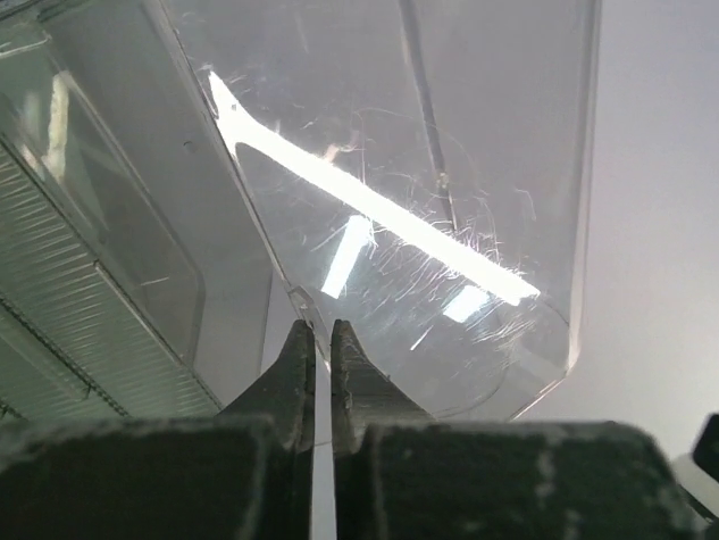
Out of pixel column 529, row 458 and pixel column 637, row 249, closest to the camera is pixel column 529, row 458.
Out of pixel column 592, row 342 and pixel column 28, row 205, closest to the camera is pixel column 28, row 205.
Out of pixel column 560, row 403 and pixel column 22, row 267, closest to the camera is pixel column 22, row 267.
